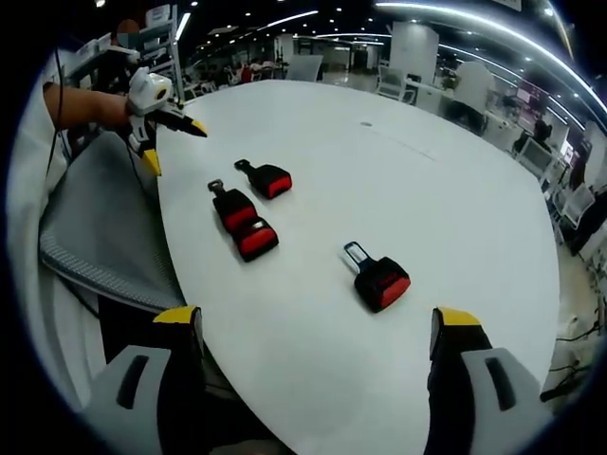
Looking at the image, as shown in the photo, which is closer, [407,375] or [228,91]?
[407,375]

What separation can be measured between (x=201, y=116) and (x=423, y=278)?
102.0 cm

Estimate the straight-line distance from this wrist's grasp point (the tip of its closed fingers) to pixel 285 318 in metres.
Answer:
0.090

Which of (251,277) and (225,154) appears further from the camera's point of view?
(225,154)

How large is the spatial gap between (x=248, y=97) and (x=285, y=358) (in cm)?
117.8

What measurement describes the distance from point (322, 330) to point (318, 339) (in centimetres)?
1.2

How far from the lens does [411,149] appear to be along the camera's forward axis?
1.663 ft

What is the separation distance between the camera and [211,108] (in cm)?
81.3

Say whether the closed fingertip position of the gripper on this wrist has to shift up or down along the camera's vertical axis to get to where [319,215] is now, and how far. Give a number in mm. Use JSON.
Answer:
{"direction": "up", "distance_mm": 81}

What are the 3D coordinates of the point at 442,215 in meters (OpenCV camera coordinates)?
(0.251, -0.023, 0.319)

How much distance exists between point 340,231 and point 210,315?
0.677 ft

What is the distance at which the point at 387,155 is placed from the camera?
18.38 inches

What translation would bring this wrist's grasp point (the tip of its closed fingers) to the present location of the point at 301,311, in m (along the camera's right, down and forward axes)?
(-0.013, 0.030, 0.082)

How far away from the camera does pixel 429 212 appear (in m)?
0.322

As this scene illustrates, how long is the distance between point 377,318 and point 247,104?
0.964 metres

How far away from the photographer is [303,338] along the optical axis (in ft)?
0.610

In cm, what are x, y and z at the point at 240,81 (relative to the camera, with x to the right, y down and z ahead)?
(-140.5, -298.8, 313.9)

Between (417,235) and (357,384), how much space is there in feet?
0.759

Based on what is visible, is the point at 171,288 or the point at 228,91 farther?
the point at 228,91

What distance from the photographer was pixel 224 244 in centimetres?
26.8

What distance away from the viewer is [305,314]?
0.205m

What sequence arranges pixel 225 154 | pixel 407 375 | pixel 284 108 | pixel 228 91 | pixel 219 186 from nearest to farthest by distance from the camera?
pixel 407 375 → pixel 219 186 → pixel 225 154 → pixel 284 108 → pixel 228 91

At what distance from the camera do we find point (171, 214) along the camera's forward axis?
1.014ft

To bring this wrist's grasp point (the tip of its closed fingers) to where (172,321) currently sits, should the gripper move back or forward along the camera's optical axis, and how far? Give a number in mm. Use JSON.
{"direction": "back", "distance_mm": 51}

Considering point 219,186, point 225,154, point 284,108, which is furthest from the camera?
point 284,108

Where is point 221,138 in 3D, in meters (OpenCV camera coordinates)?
(-0.263, -0.268, 0.522)

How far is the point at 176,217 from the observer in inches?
11.99
